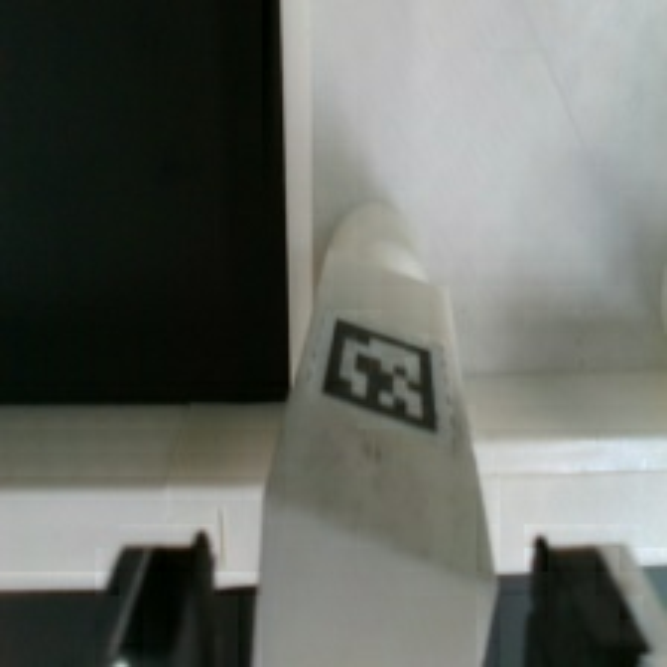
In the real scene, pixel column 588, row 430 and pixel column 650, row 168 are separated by 5.2 cm, point to point.
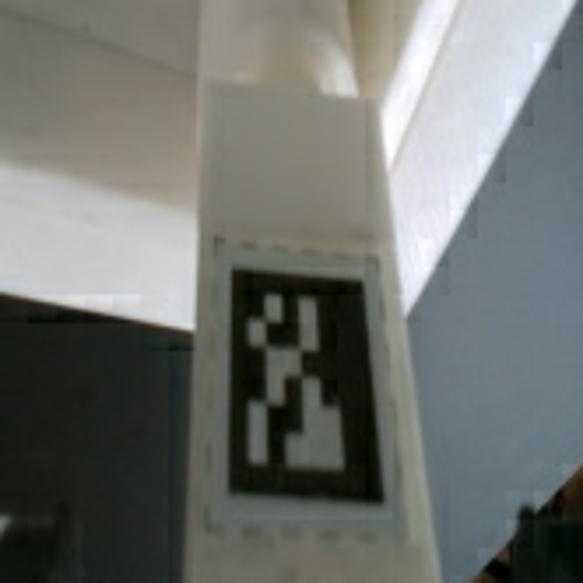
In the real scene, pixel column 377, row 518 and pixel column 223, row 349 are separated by 2.4 cm, point to point.
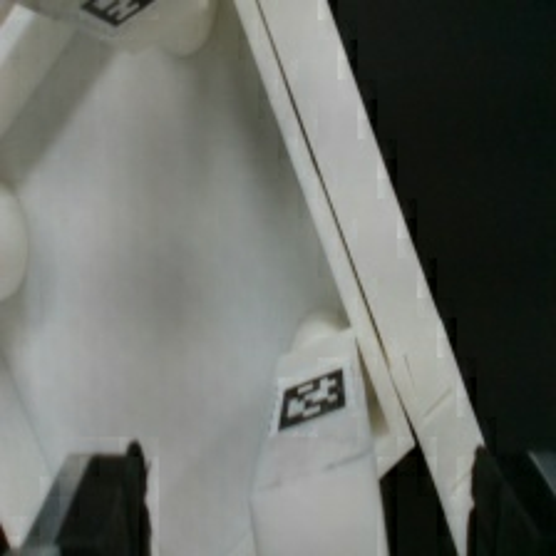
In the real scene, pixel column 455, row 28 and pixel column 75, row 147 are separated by 17.0 cm, point to point.
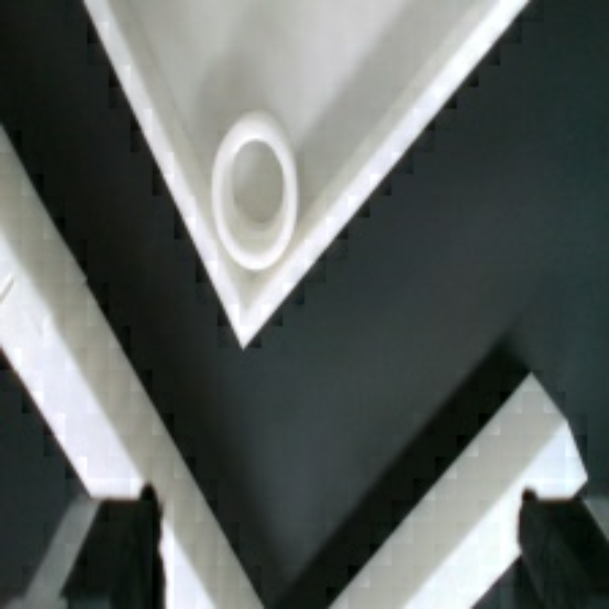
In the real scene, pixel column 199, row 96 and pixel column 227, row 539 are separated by 12.4 cm, point to point.
